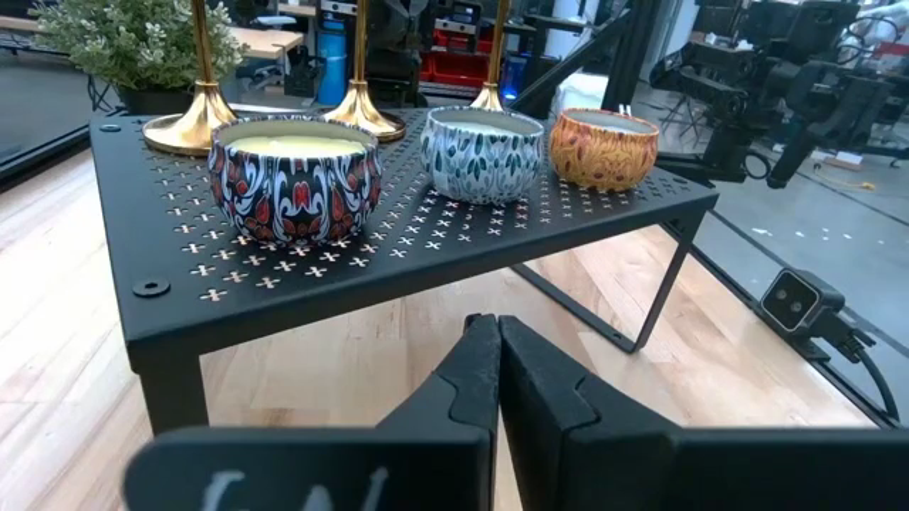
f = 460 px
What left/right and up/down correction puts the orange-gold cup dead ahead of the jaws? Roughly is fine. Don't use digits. Seven centimetres right; three centimetres up
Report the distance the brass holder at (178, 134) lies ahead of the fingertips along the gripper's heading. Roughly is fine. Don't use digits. Fifteen centimetres
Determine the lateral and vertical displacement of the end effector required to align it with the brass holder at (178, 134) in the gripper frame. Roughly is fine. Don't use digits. Sixteen centimetres left; four centimetres up
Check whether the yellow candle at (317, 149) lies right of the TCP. Nope
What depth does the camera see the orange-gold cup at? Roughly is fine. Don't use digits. Twenty-five centimetres
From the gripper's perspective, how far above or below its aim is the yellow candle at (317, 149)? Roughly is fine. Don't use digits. Four centimetres up
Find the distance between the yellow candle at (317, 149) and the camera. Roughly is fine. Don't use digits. Sixteen centimetres
